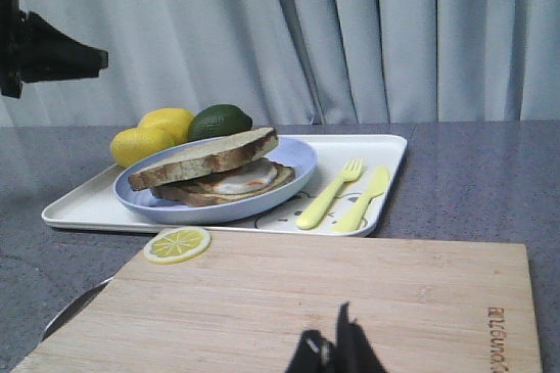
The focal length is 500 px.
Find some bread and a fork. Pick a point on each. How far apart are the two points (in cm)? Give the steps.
Bread: pixel (230, 152), depth ≈ 48.5 cm
Fork: pixel (312, 215), depth ≈ 48.4 cm
Gap in the image plane ≈ 10.0 cm
Depth gap = 48.5 - 48.4 = 0.1 cm
Total distance = sqrt(gap in the image plane^2 + depth gap^2) = sqrt(10.0^2 + 0.1^2) = 10.0 cm
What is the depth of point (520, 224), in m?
0.448
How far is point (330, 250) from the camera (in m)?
0.410
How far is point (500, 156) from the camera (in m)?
0.584
